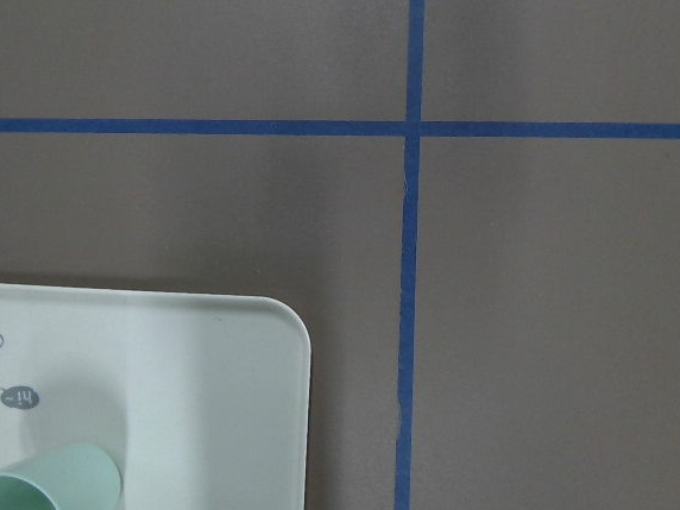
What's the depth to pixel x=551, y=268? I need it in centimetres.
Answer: About 36.1cm.
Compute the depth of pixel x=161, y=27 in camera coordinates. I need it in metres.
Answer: Approximately 0.379m.
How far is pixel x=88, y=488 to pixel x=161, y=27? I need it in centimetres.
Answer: Roughly 31.1cm in a straight line.
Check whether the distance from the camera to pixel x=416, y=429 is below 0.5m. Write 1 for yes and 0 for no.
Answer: 1
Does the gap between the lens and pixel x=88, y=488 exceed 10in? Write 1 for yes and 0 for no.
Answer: 1
